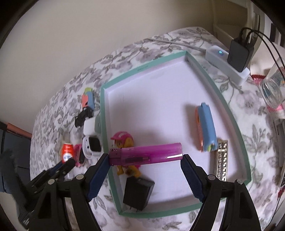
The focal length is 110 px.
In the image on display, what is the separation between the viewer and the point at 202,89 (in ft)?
0.62

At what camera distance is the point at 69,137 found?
29.5 cm

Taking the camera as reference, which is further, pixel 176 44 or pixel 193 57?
pixel 176 44

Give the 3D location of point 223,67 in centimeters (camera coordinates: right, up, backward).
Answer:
(17.9, 13.0, -17.4)

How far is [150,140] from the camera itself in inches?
7.75

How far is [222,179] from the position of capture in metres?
0.12

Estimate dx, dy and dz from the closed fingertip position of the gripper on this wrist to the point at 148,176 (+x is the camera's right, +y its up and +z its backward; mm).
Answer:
(6, -53, -48)

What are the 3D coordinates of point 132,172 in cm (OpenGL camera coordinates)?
(-2.0, -8.3, -18.0)

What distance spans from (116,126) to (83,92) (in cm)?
21.8

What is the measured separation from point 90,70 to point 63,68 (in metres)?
0.19

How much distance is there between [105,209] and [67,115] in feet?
1.11

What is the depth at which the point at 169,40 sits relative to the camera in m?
0.28

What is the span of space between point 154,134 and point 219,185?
14.7 cm

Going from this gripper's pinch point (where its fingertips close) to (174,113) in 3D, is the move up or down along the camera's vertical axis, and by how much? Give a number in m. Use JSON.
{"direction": "up", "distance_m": 0.058}

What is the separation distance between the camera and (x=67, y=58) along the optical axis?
0.34m

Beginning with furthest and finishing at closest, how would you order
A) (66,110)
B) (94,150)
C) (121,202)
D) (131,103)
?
(66,110) → (131,103) → (94,150) → (121,202)

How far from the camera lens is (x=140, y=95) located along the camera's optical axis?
0.773ft

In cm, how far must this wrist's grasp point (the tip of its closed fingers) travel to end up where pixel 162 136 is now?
7.1

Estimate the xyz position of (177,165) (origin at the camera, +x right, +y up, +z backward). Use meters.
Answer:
(0.054, -0.066, -0.167)

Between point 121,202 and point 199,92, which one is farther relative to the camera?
point 199,92

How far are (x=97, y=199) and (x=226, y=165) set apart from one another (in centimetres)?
27.2

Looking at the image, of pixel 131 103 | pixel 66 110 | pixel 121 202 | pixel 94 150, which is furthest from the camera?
pixel 66 110

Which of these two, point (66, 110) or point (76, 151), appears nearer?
point (76, 151)

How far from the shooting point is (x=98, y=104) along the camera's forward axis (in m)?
0.28

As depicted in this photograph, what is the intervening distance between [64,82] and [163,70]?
54.1 cm

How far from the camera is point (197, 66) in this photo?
18.8cm

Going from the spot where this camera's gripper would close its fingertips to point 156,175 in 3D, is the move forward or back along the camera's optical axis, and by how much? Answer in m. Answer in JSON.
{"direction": "forward", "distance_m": 0.045}
